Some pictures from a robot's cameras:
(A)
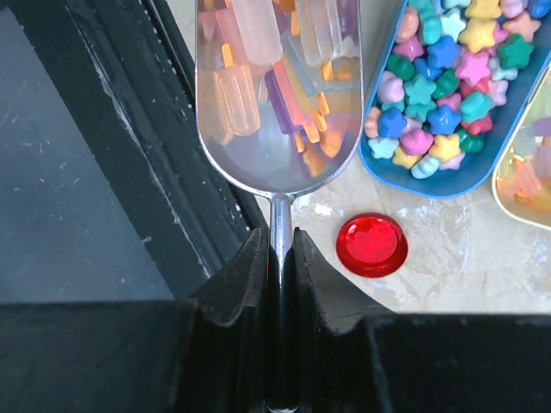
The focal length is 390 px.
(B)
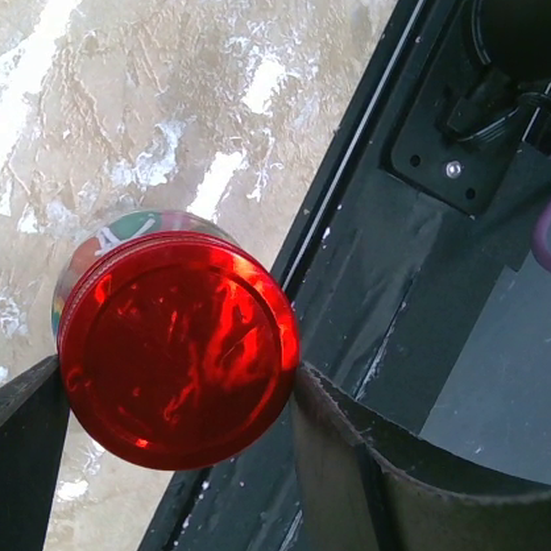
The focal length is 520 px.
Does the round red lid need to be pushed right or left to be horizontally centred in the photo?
right
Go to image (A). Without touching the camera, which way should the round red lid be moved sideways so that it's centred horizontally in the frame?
left
